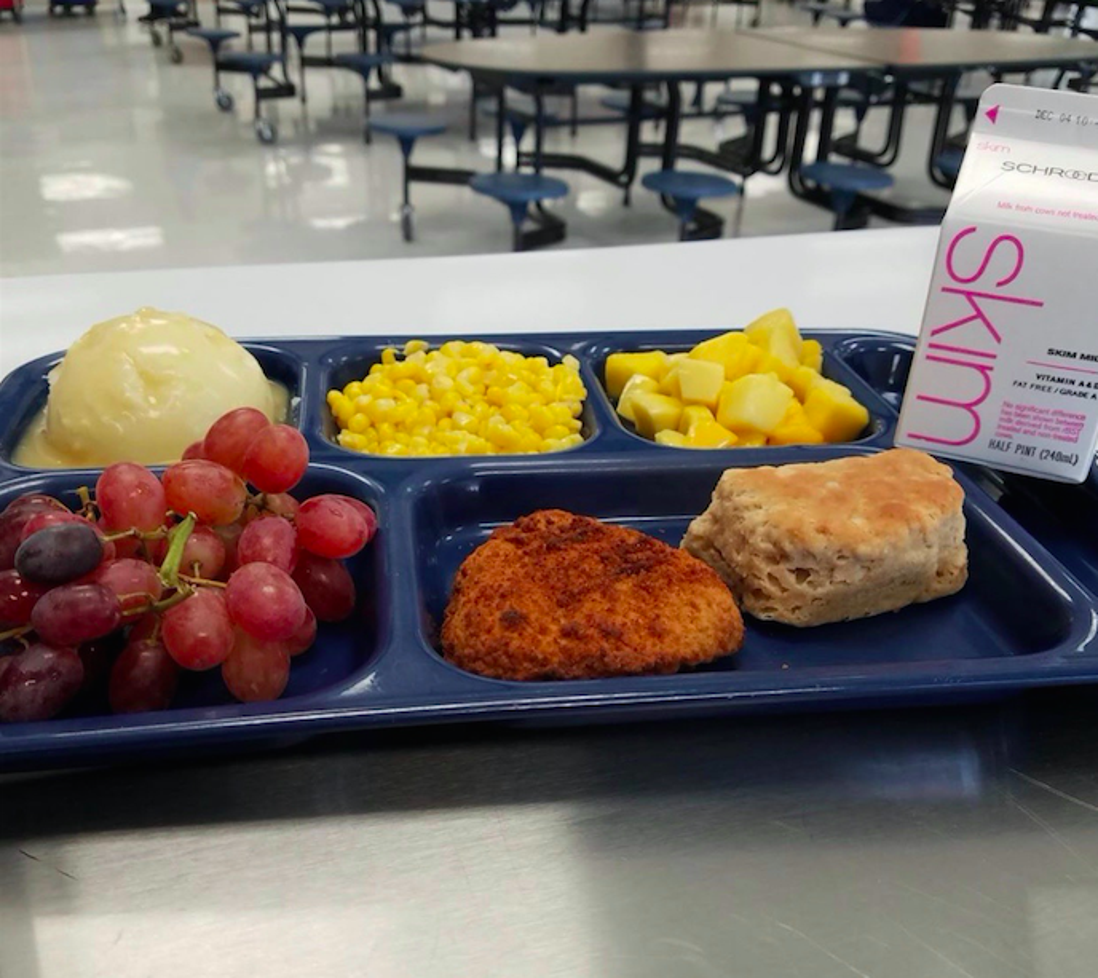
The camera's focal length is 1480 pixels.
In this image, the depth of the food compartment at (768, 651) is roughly 43.2 cm.
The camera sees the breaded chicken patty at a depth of 40.7 cm.
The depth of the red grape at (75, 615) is 36.2 cm.
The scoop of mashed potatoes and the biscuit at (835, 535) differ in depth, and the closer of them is the biscuit.
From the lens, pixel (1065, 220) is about 43.2 cm away.
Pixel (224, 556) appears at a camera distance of 40.3 cm.
